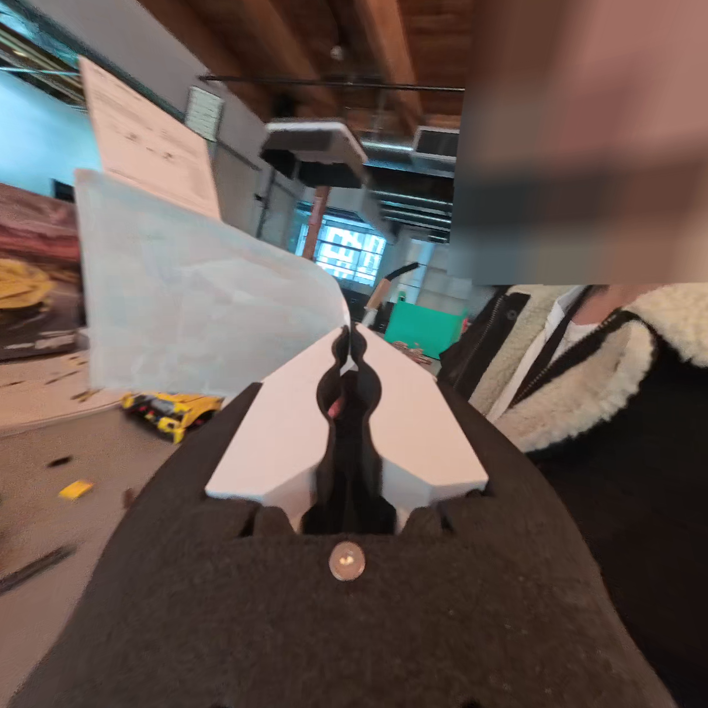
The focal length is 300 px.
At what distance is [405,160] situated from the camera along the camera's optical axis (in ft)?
12.110

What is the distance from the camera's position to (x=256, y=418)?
0.082m

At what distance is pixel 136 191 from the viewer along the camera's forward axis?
11.1 centimetres

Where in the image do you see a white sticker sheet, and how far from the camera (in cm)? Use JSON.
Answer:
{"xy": [191, 298], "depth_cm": 12.9}

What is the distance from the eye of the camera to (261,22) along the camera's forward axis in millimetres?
2899

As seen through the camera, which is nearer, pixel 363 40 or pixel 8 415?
pixel 8 415

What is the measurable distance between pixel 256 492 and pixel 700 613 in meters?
0.212

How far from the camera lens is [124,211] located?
0.111 metres

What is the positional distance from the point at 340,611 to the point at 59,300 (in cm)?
71.2

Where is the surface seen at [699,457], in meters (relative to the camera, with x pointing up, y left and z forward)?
(-0.055, -0.183, 0.157)

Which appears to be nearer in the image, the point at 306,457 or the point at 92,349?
the point at 306,457

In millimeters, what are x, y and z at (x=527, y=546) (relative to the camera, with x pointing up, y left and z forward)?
(-36, -32, 55)

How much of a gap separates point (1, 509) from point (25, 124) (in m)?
4.485

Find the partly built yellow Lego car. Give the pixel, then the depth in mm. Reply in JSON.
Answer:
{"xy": [172, 410], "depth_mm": 407}

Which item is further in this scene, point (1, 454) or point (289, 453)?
point (1, 454)

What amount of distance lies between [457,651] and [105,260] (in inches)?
6.02

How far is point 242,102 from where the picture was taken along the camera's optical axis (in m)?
4.364

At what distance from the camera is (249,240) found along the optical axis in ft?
0.419

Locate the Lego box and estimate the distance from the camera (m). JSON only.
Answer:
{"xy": [34, 287], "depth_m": 0.482}

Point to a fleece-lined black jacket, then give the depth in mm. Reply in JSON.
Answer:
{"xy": [574, 383], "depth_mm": 228}

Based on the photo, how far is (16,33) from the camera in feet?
9.369
